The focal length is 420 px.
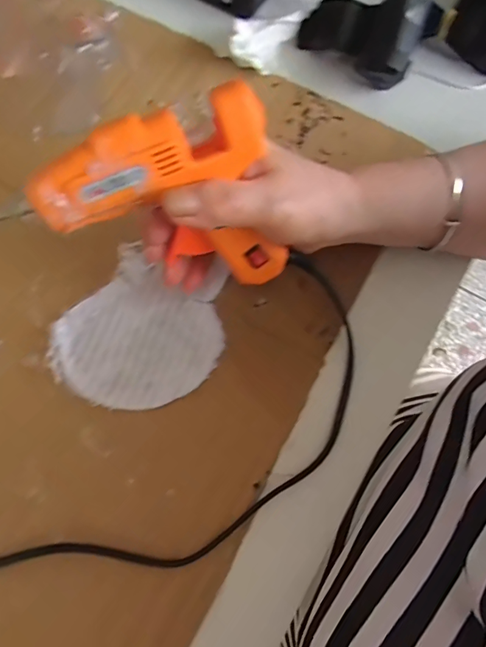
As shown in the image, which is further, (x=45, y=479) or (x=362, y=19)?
(x=362, y=19)

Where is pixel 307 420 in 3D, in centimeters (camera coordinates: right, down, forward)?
(4.1, 6.2, 27.1)

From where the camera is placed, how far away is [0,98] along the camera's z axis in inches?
12.98

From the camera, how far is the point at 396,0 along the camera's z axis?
1.006ft

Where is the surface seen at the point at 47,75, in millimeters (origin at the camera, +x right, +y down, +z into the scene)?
(-158, -200, 336)

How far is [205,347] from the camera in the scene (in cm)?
27.6

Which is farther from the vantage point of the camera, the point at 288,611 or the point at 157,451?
the point at 288,611

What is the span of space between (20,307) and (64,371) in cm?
6.0

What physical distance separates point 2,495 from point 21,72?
315mm

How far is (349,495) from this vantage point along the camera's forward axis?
326 mm

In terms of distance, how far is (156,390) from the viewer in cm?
26.6

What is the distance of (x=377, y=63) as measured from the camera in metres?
0.311

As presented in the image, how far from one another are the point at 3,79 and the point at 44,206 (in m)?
0.222

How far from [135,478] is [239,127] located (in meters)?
0.202

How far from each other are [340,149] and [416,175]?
0.291 feet

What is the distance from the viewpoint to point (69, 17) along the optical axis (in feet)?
1.171

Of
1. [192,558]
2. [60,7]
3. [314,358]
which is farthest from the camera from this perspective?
[60,7]

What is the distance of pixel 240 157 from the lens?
203 millimetres

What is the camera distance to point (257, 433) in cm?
26.6

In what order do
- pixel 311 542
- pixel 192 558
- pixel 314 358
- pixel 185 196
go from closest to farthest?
pixel 185 196 < pixel 192 558 < pixel 314 358 < pixel 311 542

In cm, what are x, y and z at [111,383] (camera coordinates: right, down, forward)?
(-8.3, 3.7, 26.6)

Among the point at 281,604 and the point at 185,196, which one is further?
the point at 281,604

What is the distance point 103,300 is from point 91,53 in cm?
21.6
